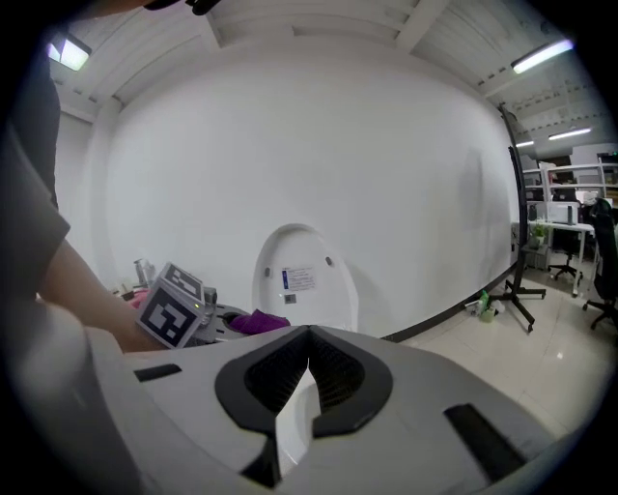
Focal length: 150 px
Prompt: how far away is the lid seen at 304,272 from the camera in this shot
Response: 63.4 cm

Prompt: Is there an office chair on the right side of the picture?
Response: Yes, there is.

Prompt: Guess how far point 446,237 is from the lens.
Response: 86.9 cm

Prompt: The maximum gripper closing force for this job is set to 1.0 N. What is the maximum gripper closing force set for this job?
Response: The maximum gripper closing force is set to 1.0 N.

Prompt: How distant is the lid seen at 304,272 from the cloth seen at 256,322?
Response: 43.5 cm

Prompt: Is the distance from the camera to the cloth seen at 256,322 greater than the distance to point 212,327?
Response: yes

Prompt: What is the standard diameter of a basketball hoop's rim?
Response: The standard inner diameter of a basketball rim is 18 inches, or about 46 centimetres.

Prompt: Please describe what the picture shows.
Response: A wide-angle view shows a grey and black gripper in front of a raised white toilet lid against a plain white wall, with a purple cloth and a block bearing black-and-white markers to the left and an office area to the right.

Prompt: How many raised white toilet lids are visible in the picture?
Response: There is one raised white toilet lid.

